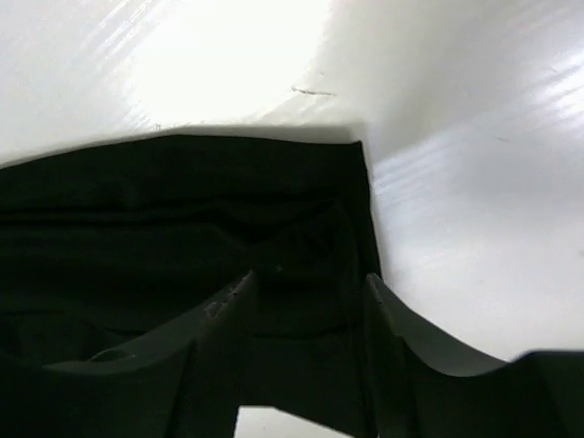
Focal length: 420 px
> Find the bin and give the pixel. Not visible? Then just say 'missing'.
missing
